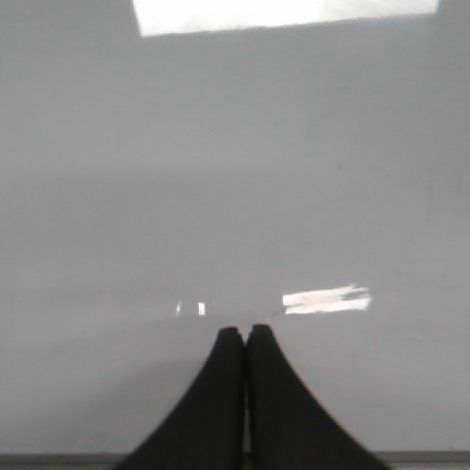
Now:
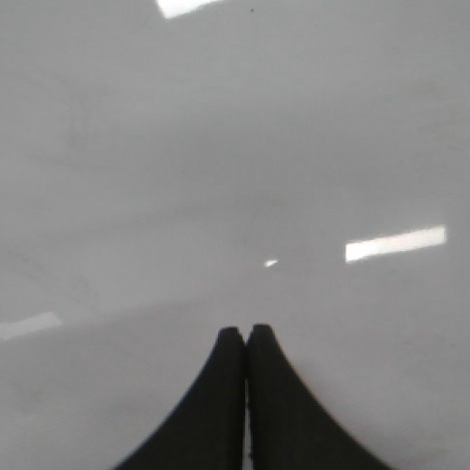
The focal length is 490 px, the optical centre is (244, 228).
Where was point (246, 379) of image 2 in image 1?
on the gripper
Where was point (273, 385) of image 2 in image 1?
on the gripper
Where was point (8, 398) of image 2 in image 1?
out of view
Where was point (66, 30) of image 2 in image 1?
out of view
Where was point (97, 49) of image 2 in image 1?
out of view
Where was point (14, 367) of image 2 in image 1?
out of view
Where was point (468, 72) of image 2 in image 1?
out of view
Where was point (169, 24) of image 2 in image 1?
out of view
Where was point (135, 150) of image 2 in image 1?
out of view
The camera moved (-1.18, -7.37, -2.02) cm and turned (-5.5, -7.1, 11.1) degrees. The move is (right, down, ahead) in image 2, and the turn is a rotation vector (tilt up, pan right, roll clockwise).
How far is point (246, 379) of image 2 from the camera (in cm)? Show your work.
Same point in image 1: it moves with the camera, so can't triangulate
Depth ≈ 9.2 cm
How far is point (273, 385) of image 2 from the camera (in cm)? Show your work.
Same point in image 1: it moves with the camera, so can't triangulate
Depth ≈ 8.5 cm
